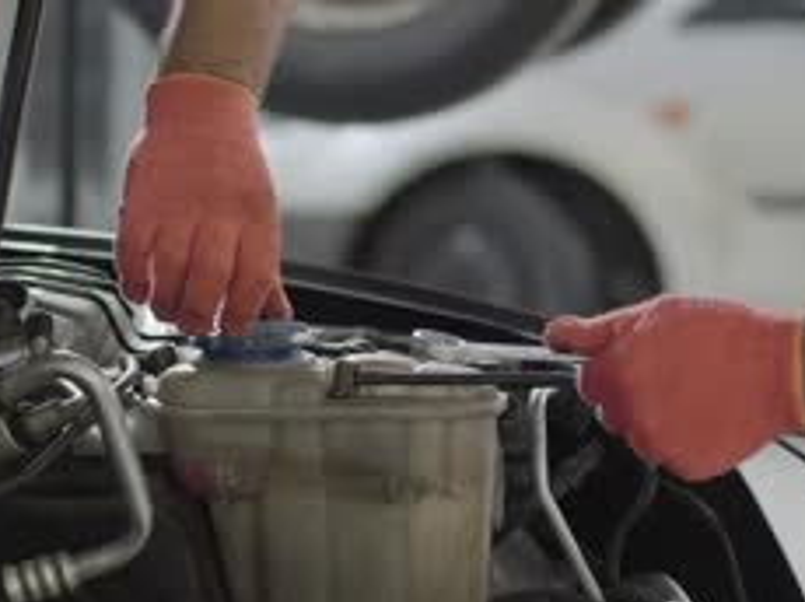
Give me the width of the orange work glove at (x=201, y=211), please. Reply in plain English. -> Roughly 0.10 meters.
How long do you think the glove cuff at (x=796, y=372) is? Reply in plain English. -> My estimate is 0.07 meters.
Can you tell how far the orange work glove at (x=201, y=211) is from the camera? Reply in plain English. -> Roughly 2.46 meters.
